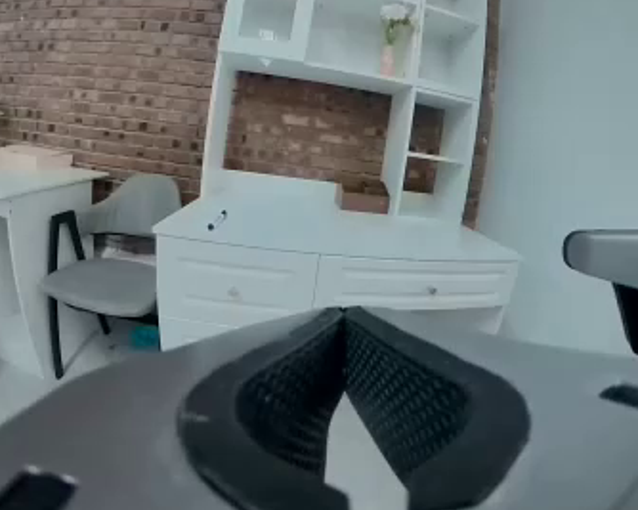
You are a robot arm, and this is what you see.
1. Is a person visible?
No.
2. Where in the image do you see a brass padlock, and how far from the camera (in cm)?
This photo doesn't show any brass padlock.
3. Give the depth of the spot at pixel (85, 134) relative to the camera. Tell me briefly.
Depth: 110.7 centimeters.
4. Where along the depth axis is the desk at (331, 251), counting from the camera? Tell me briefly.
Close to 68.8 centimeters.
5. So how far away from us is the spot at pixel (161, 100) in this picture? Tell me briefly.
107.9 centimeters.
